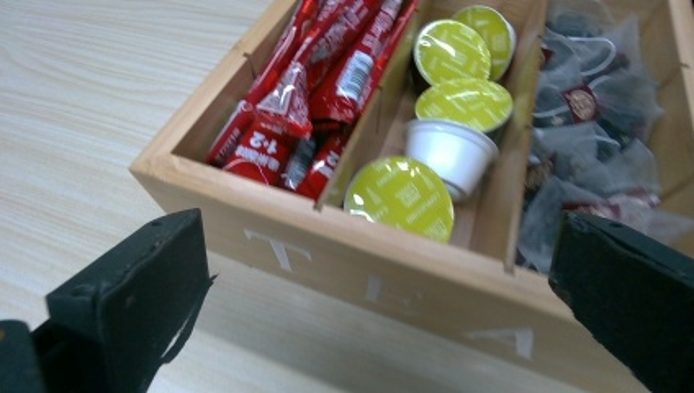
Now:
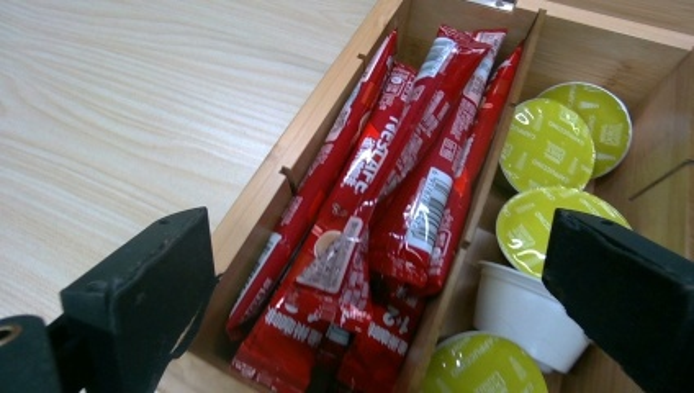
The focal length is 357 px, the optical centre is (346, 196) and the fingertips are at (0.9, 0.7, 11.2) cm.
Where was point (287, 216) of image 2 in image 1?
[249, 90]
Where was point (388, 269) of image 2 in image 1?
[326, 114]
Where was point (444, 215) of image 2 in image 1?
[367, 79]
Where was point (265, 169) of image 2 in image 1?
[231, 56]
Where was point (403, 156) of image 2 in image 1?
[330, 31]
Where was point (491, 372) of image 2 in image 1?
[407, 183]
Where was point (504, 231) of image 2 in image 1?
[421, 109]
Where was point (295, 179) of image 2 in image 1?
[255, 65]
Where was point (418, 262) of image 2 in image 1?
[347, 106]
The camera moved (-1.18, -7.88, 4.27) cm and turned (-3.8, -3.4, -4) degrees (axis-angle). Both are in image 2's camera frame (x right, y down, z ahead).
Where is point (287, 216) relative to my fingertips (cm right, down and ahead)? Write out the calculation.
Match in image 1: (249, 90)
Lens distortion: small
Corrected for the turn = (249, 90) rotated by (3.8, 3.4, 4) degrees = (278, 59)
Shift in y = 59 - 216 = -157 px
Pixels from centre = 59 - 196 = -137 px
Depth = (focal length * move down - pixels from centre * move ahead) / shift = (357 * (-7.88) - (-137) * 4.27) / (-157) = (-2813.16 - (-584.99)) / (-157) = -2228.17 / (-157) = 14.2 cm
Right of the camera = (x - centre x) * depth / focal length = (287 - 346) * 14.2 / 357 = -2.3 cm
Down from the camera = (y - centre y) * depth / focal length = (216 - 196) * 14.2 / 357 = 0.8 cm
Offset = (right, down, depth) - fingertips = (-2.3, 0.8, 14.2) - (0.9, 0.7, 11.2) = (-3.2, 0.1, 3.0) cm
Between the fingers? no
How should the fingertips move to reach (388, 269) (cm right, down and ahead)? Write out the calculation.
Match in image 1: (326, 114)
Lens distortion: small
Corrected for the turn = (326, 114) rotated by (3.8, 3.4, 4) degrees = (354, 88)
Shift in y = 88 - 269 = -181 px
Pixels from centre = 88 - 196 = -108 px
Depth = (focal length * move down - pixels from centre * move ahead) / shift = (357 * (-7.88) - (-108) * 4.27) / (-181) = (-2813.16 - (-461.16)) / (-181) = -2352 / (-181) = 13.0 cm
Right of the camera = (x - centre x) * depth / focal length = (388 - 346) * 13.0 / 357 = 1.5 cm
Down from the camera = (y - centre y) * depth / focal length = (269 - 196) * 13.0 / 357 = 2.7 cm
Offset = (right, down, depth) - fingertips = (1.5, 2.7, 13.0) - (0.9, 0.7, 11.2) = (0.6, 2.0, 1.8) cm
Between the fingers? no
